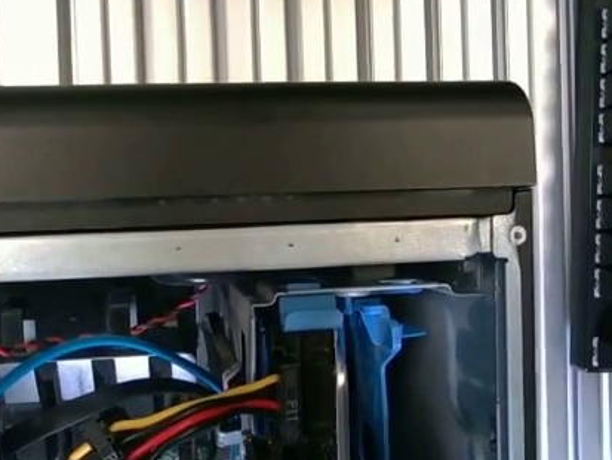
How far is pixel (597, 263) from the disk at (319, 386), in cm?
~23.1 centimeters
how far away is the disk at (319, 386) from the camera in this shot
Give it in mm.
~166 millimeters
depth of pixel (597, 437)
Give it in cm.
~36.7 centimeters
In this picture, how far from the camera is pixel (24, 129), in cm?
~13.4 centimeters
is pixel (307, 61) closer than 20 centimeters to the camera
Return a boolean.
false
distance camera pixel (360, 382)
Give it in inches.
~7.8 inches
